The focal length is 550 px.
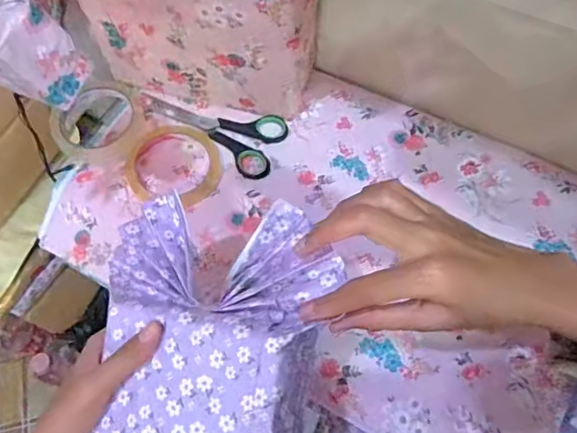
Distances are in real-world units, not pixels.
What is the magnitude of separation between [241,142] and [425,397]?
304 mm

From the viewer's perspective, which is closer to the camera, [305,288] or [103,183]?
[305,288]

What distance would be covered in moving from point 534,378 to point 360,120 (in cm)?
29.9

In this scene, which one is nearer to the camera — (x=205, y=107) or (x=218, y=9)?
(x=218, y=9)

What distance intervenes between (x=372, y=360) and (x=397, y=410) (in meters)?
0.047

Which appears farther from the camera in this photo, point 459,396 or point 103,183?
point 103,183

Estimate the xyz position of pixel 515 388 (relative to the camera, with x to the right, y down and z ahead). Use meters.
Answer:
(0.192, 0.146, 0.475)

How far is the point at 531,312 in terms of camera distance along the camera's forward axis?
33.1 cm

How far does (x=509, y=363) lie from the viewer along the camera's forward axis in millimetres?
484

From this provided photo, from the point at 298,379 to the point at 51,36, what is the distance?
0.268m

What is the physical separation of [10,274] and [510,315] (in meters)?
0.892

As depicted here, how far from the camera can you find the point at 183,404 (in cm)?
33.4

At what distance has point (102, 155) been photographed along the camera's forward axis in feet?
1.862

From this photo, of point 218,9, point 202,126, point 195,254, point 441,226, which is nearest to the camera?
point 441,226

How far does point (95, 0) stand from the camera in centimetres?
48.8

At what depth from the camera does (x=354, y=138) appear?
0.584m

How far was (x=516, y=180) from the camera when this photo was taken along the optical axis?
551mm

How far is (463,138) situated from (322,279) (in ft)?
1.009

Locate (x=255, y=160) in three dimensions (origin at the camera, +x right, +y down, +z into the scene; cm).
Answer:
(-3.4, -5.7, 56.7)

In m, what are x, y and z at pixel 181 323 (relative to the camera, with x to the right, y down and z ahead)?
(-0.067, 0.067, 0.341)

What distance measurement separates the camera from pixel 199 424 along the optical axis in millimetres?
327

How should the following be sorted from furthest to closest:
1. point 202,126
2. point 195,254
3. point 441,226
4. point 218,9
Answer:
point 202,126 → point 195,254 → point 218,9 → point 441,226

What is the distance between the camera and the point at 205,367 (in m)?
0.332
